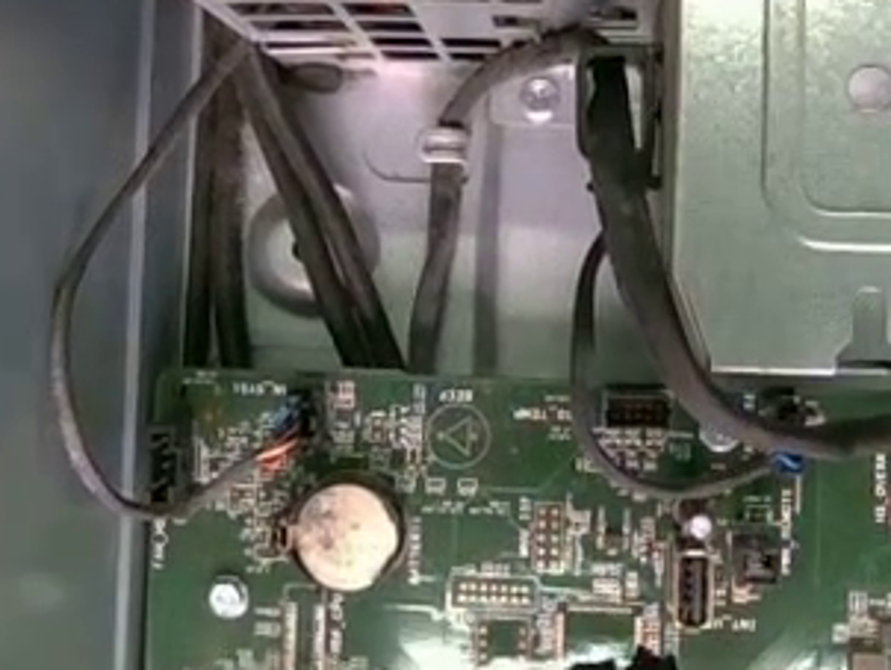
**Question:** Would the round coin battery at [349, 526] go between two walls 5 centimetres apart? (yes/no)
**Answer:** yes

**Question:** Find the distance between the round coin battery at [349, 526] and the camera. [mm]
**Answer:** approx. 220 millimetres

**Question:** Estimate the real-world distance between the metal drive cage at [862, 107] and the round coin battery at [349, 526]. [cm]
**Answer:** approx. 12.8 centimetres

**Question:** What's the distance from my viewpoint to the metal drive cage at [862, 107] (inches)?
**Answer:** approx. 5.7 inches

